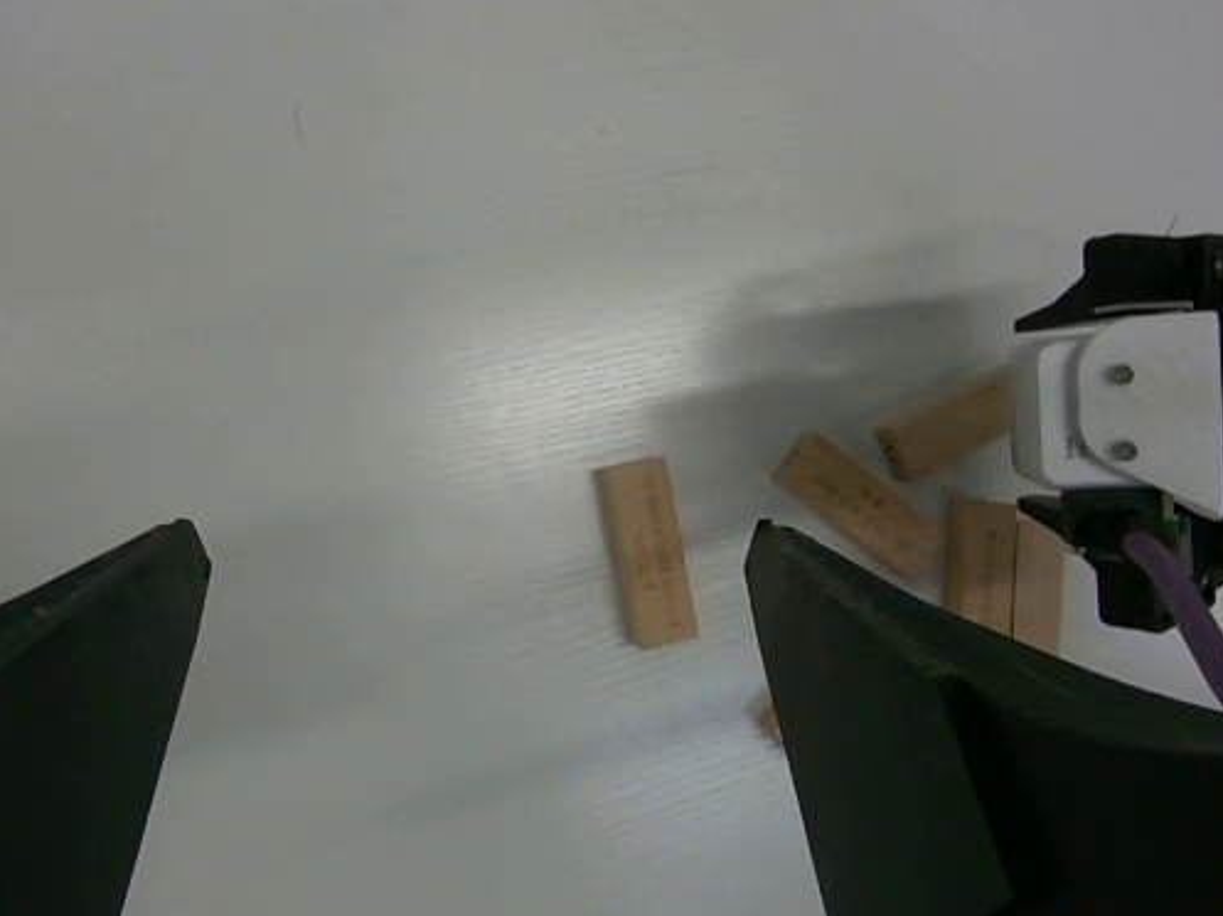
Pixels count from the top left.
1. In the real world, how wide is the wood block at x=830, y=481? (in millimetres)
27 mm
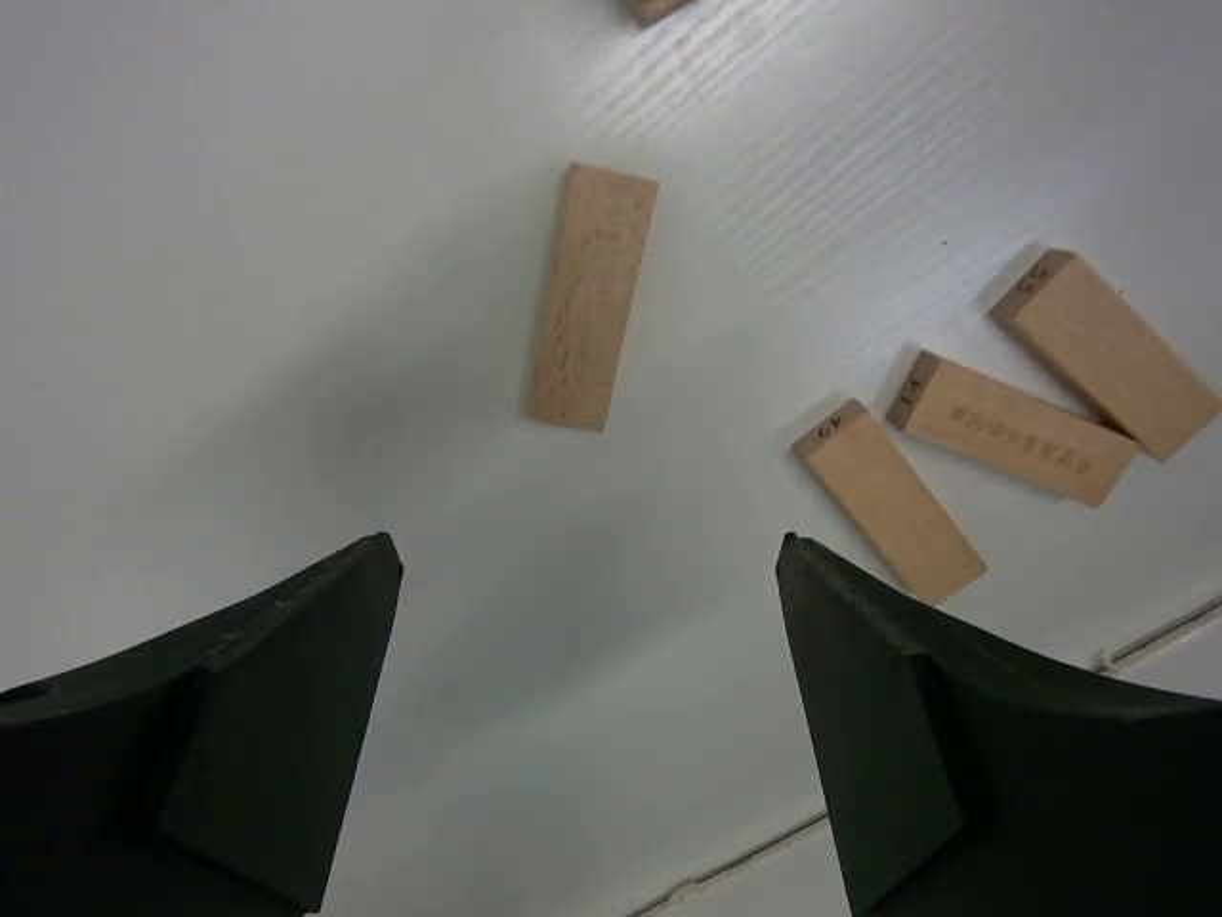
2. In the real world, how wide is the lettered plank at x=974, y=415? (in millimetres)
24 mm
